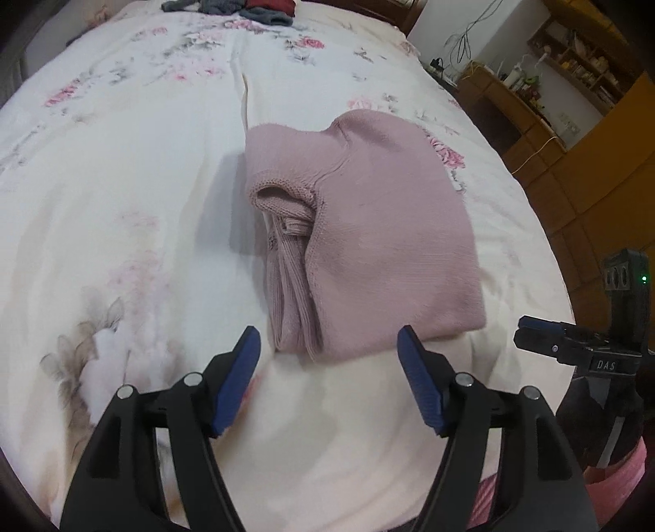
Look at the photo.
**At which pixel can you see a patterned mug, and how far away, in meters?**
I'd need a view that shows the patterned mug, and this one doesn't.

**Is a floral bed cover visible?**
yes

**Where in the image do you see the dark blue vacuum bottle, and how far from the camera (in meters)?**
The camera can't see the dark blue vacuum bottle from here.

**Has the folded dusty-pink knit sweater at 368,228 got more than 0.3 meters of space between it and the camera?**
no

